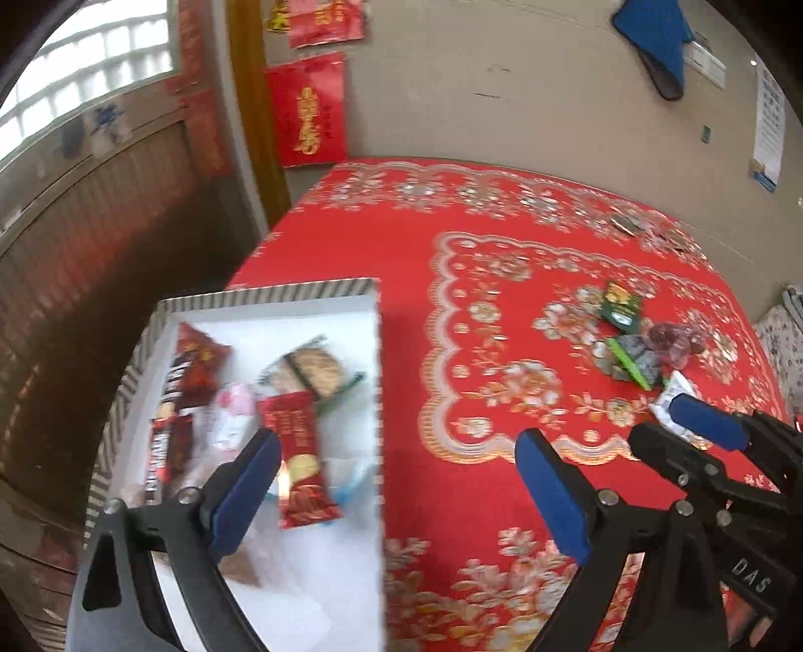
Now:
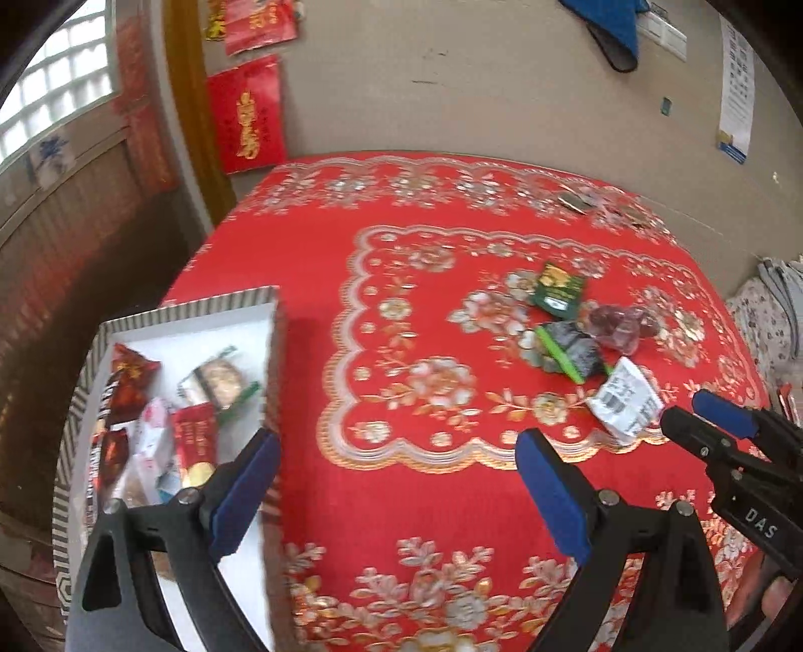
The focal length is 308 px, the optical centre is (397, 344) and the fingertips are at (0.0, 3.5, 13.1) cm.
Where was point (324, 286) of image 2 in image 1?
[410, 285]
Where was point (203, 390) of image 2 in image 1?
[297, 378]
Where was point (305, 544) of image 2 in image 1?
[408, 539]
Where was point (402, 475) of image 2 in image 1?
[503, 468]
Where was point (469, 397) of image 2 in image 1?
[556, 398]
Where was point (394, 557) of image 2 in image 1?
[495, 547]
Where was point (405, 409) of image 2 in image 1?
[503, 406]
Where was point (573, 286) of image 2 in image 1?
[633, 303]
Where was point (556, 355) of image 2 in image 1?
[627, 364]
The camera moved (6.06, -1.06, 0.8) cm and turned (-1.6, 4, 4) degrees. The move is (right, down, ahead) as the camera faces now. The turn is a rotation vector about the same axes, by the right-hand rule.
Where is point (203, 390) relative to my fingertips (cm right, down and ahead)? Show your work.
In image 1: (297, 378)
Lens distortion: too large to triangulate
Depth: about 19.2 cm
Right of the camera: about -14.2 cm
Down from the camera: about 3.4 cm
Offset = (right, down, depth) - fingertips = (-14.2, 3.4, 19.2) - (0.0, 3.5, 13.1) = (-14.2, -0.1, 6.1) cm
Would the fingertips close on that exact spot? no
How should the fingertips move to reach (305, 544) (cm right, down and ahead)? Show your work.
In image 1: (408, 539)
Lens distortion: too large to triangulate
Depth: about 15.7 cm
Right of the camera: about -5.7 cm
Down from the camera: about 12.5 cm
Offset = (right, down, depth) - fingertips = (-5.7, 12.5, 15.7) - (0.0, 3.5, 13.1) = (-5.7, 9.0, 2.6) cm
Would the fingertips close on that exact spot? no
